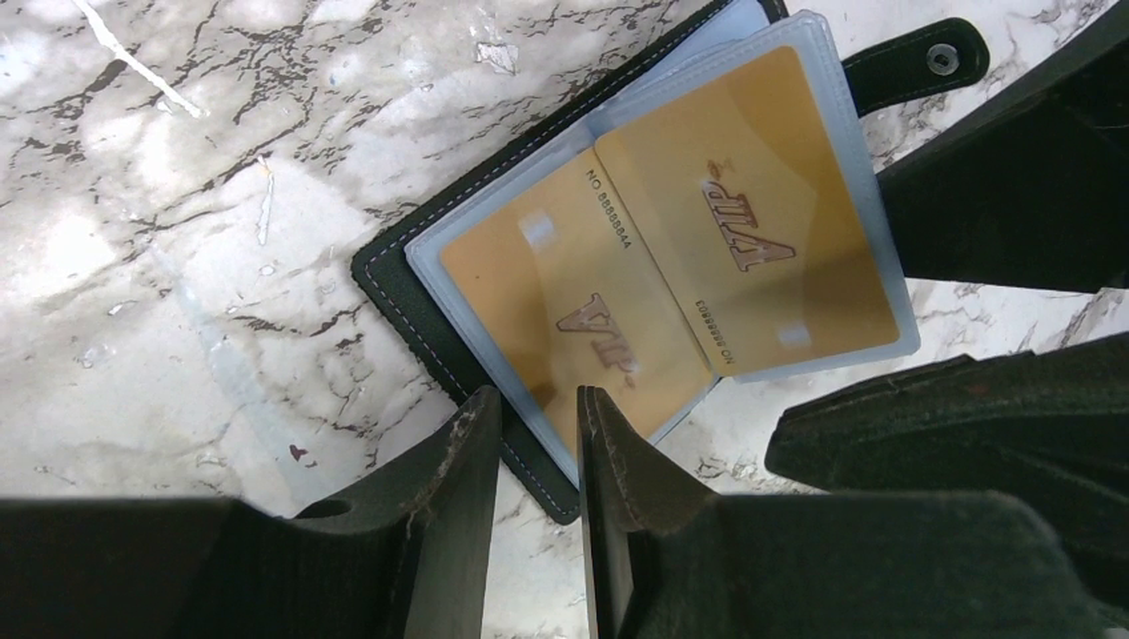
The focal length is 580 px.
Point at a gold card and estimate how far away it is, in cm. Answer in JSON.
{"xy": [723, 167], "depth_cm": 14.5}
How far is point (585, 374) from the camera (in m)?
0.168
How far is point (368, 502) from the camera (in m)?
0.075
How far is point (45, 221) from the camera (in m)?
0.117
